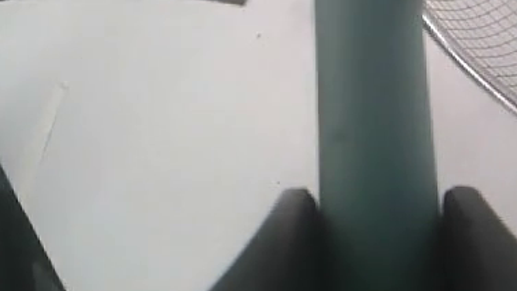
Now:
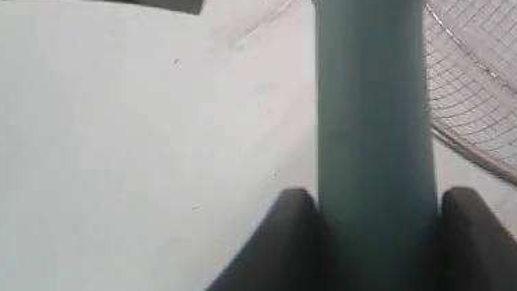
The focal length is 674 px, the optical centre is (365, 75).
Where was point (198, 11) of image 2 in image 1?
[242, 1]
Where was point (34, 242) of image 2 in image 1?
[133, 214]
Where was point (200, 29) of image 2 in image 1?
[281, 5]
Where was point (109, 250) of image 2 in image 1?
[199, 224]
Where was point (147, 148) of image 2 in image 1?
[233, 125]
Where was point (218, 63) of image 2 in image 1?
[299, 39]
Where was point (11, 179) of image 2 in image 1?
[111, 153]
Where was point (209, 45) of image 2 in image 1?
[289, 21]
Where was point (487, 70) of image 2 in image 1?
out of view
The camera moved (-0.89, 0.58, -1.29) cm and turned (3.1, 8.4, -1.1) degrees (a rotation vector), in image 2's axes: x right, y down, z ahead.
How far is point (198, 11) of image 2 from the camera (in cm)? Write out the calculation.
In image 1: (242, 1)
Lens distortion: small
Without the rotation = (242, 1) rotated by (-3.1, -8.4, 1.1) degrees = (138, 32)
Shift in x = 138 − 198 = -60 px
Pixels from centre = 138 − 365 = -227 px
Depth = (focal length × move right − pixels from centre × move ahead) ÷ shift = (674 × (-0.89) − (-227) × (-1.29)) ÷ (-60) = (-599.86 − 292.83) ÷ (-60) = -892.69 ÷ (-60) = 14.9 cm
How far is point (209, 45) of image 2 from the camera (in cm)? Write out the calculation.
In image 1: (289, 21)
Lens distortion: small
Without the rotation = (289, 21) rotated by (-3.1, -8.4, 1.1) degrees = (188, 54)
Shift in x = 188 − 209 = -21 px
Pixels from centre = 188 − 365 = -177 px
Depth = (focal length × move right − pixels from centre × move ahead) ÷ shift = (674 × (-0.89) − (-177) × (-1.29)) ÷ (-21) = (-599.86 − 228.33) ÷ (-21) = -828.19 ÷ (-21) = 39.4 cm
